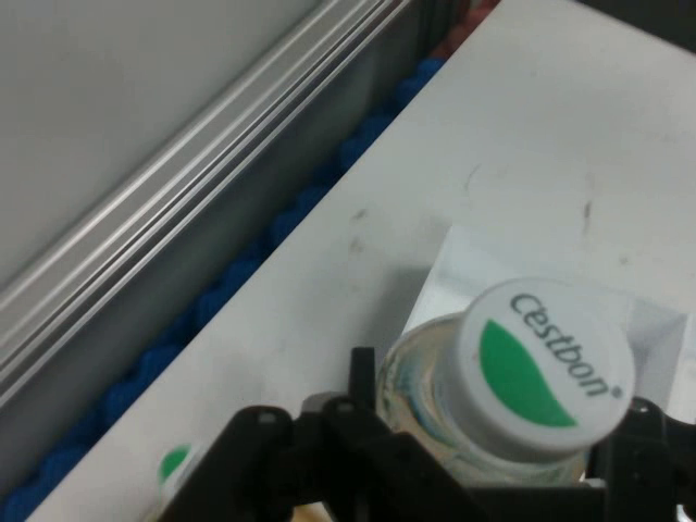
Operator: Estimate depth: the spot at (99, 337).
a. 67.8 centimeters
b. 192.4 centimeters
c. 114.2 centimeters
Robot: a
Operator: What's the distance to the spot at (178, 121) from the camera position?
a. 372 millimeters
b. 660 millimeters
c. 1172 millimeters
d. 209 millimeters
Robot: b
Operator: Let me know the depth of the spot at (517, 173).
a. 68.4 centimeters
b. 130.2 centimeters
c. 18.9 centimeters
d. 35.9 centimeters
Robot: a
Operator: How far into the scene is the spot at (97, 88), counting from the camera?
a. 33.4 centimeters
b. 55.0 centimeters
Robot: b
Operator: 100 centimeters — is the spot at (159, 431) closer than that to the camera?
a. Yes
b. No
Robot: a
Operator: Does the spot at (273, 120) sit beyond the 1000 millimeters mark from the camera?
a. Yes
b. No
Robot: b
